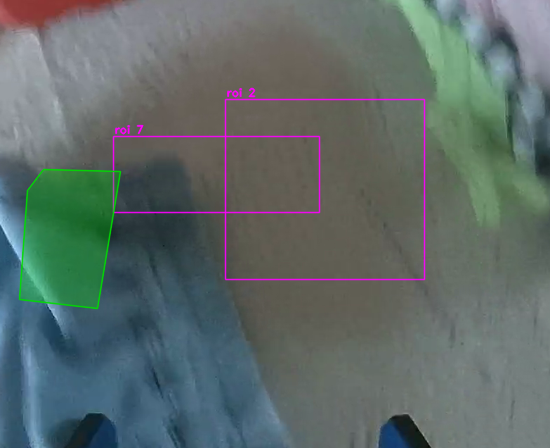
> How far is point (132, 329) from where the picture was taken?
about 14.1 cm
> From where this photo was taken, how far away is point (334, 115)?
about 19.5 cm
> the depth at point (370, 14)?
about 22.9 cm
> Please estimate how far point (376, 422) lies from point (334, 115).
about 13.2 cm
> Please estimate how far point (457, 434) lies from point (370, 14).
about 21.9 cm
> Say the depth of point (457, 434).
about 13.0 cm
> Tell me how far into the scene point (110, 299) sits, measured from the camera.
about 13.9 cm
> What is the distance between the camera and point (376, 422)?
about 13.5 cm
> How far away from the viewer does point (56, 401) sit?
about 12.0 cm
